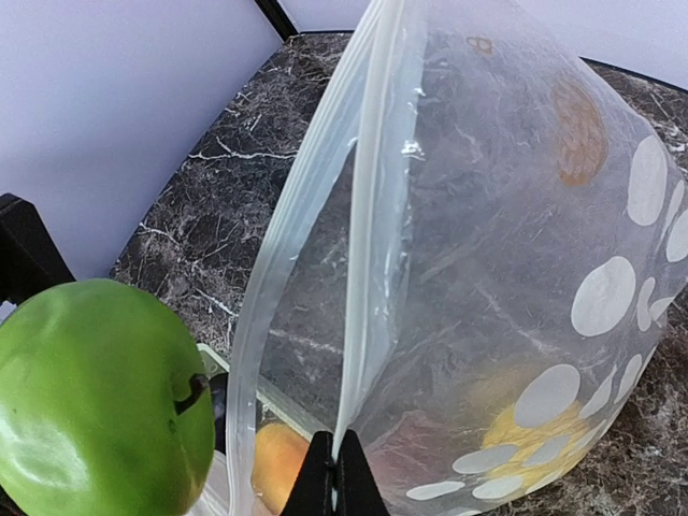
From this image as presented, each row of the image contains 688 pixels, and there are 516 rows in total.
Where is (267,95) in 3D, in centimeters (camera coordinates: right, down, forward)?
(-12.3, -30.1, 62.5)

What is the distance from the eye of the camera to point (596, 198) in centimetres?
16.5

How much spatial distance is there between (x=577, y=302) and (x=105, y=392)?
192 mm

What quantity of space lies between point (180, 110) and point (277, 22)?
300 millimetres

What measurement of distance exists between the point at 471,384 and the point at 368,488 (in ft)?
0.329

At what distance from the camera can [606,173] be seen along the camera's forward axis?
0.169 meters

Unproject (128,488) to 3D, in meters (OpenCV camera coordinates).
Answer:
(-0.044, 0.049, 0.060)

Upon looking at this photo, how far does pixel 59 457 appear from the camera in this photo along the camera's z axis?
5.3cm

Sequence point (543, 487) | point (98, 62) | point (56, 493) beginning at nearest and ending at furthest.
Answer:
point (56, 493), point (543, 487), point (98, 62)

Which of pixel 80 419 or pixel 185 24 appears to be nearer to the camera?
pixel 80 419

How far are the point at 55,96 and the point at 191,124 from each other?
0.290m

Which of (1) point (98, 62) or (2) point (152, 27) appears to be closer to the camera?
(1) point (98, 62)

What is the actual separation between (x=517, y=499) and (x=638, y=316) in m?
0.179

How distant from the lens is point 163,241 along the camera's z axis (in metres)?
0.571

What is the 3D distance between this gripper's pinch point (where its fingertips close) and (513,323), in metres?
0.104

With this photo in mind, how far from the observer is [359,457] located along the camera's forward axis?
0.077 m

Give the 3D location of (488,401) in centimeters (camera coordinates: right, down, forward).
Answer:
(7.0, 6.5, 14.9)

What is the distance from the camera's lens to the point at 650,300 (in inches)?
6.16

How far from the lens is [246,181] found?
535 millimetres

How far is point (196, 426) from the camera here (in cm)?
8.5

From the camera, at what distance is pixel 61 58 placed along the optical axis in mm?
445

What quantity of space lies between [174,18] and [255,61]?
0.217m

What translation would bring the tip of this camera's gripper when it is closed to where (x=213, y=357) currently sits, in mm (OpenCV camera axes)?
(-113, 40, 230)

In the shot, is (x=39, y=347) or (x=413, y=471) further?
(x=413, y=471)

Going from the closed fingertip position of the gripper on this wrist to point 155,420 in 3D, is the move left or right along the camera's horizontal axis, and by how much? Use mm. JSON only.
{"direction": "left", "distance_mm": 41}

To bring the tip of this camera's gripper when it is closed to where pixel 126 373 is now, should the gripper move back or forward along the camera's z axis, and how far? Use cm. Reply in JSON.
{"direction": "back", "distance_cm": 2.5}

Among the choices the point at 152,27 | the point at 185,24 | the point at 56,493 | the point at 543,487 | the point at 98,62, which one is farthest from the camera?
the point at 185,24
